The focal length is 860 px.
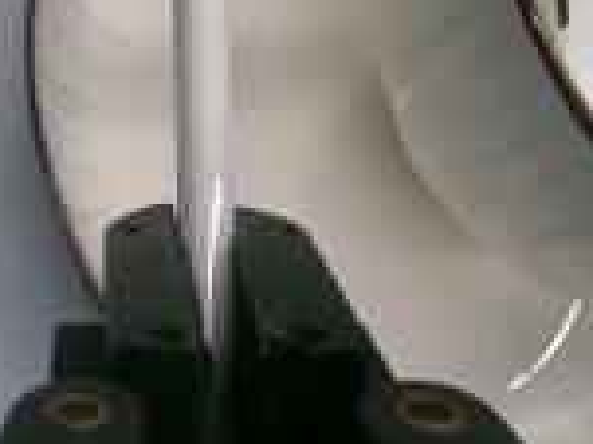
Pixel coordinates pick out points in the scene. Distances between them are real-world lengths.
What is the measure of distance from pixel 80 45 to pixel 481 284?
0.351 ft

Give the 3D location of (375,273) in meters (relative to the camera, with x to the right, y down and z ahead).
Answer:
(0.016, 0.011, 0.196)

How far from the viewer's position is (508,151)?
149mm

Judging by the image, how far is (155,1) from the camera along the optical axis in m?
0.184

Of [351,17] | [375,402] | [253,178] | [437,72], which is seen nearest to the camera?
[375,402]

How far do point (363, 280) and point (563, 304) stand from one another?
5.5 centimetres

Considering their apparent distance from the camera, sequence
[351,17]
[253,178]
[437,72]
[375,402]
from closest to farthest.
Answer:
[375,402], [437,72], [253,178], [351,17]

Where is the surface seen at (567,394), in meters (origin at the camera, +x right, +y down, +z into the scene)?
(0.060, 0.039, 0.208)

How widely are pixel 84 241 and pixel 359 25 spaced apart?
0.098 metres

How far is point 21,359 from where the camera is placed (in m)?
0.158

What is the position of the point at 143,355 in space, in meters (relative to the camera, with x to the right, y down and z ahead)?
(-0.014, 0.012, 0.077)

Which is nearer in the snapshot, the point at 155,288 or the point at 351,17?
the point at 155,288

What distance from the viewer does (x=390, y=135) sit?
0.207m

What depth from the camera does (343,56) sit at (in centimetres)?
20.6

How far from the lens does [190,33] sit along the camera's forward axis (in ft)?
0.333

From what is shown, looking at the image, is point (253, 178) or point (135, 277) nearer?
point (135, 277)

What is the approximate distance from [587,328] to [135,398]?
6.52 inches

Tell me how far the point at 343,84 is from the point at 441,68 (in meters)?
0.052

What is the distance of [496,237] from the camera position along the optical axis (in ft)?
0.552

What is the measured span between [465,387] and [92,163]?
0.097m

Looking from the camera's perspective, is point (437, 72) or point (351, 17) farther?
point (351, 17)

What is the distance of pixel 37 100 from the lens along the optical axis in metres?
0.140

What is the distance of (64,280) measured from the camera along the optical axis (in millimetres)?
167
